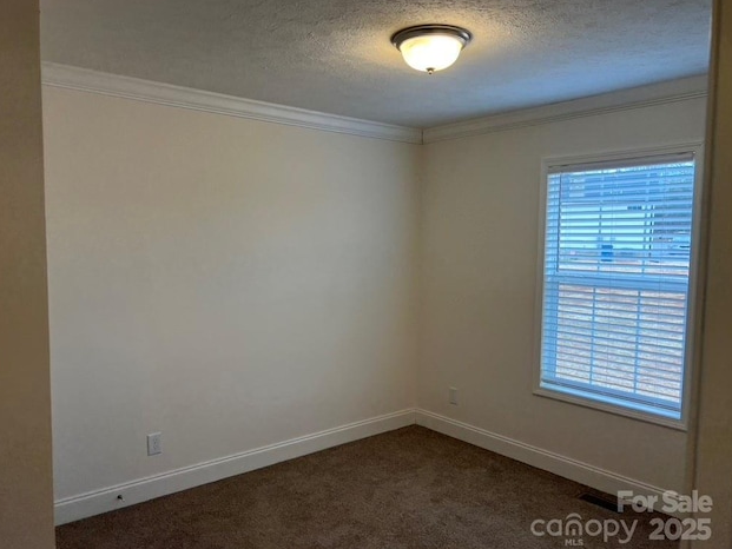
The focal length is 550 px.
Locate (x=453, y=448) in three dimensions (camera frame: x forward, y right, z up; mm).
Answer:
(4101, 648, -1293)

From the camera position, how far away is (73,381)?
2.97 meters

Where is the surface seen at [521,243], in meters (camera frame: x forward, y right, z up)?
(3.81, 1.07, 0.22)

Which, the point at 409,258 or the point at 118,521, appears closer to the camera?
the point at 118,521

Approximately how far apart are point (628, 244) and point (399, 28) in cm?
195

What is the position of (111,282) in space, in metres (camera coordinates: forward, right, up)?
(3.06, -1.42, -0.04)

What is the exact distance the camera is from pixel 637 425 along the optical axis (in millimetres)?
3257

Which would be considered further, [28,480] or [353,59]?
[353,59]

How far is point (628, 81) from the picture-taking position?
304 centimetres

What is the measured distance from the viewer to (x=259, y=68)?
280 centimetres

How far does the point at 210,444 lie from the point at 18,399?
230cm

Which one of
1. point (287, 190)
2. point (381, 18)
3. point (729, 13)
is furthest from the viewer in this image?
point (287, 190)

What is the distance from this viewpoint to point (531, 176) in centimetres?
373

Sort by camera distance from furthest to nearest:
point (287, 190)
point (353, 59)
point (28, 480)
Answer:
point (287, 190) → point (353, 59) → point (28, 480)

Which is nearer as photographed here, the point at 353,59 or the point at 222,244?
the point at 353,59

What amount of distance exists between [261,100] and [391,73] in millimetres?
1012

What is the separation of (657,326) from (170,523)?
9.60 ft

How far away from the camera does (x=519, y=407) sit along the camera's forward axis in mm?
3879

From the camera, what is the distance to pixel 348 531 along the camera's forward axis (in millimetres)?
2923

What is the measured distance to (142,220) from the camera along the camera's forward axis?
3146 mm

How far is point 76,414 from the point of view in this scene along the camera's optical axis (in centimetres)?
298

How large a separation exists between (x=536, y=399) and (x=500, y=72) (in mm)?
2163

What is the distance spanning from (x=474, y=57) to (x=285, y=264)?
6.11 feet
